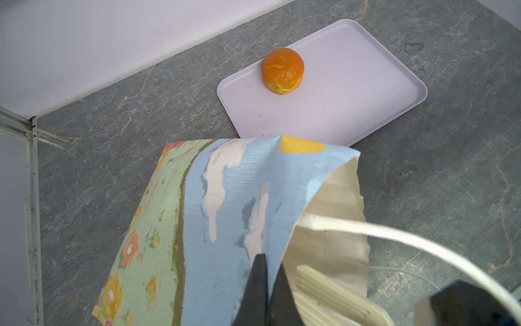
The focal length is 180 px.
Give the round brown bun's location relative to the fingertip point as (x, y, z) in centimetres; axes follow the camera with x right, y down, z forward.
[4.0, -23.6, 28.0]
